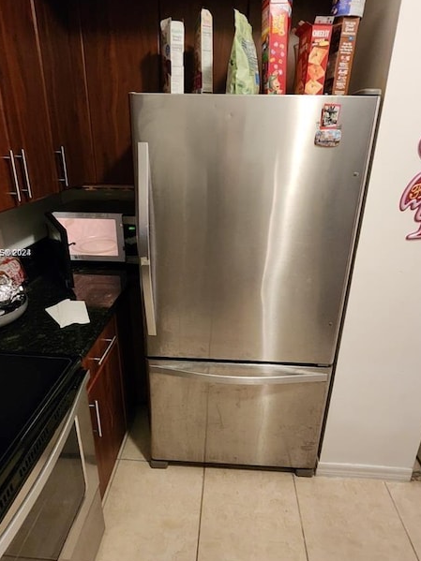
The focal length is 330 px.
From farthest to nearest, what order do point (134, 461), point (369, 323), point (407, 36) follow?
point (134, 461)
point (369, 323)
point (407, 36)

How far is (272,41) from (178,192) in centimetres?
61

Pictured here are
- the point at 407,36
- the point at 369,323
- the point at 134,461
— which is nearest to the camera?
the point at 407,36

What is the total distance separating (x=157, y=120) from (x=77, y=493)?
125 cm

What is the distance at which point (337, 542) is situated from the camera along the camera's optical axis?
4.79 ft

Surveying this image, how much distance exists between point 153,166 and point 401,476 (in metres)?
1.83

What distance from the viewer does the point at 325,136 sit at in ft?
3.53

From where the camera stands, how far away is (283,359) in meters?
1.45

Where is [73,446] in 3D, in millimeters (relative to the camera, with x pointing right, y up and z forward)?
(-427, -510, 1085)

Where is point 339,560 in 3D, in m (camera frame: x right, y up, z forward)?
(0.50, -1.09, 1.40)

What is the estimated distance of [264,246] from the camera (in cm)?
124

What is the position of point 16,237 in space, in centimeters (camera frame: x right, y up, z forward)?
(-100, 23, 170)

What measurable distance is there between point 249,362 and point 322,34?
4.15 feet

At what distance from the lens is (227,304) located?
4.43 feet

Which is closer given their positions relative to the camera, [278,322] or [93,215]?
[278,322]

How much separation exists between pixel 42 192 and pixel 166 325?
78 centimetres

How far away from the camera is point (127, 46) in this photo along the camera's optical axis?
1.52 meters

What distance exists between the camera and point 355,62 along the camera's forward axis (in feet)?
4.38

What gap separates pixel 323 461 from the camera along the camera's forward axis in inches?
66.8

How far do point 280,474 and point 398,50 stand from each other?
186cm

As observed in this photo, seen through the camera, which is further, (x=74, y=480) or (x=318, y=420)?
(x=318, y=420)

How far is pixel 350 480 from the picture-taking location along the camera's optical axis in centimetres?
170

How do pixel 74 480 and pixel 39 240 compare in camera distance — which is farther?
pixel 39 240
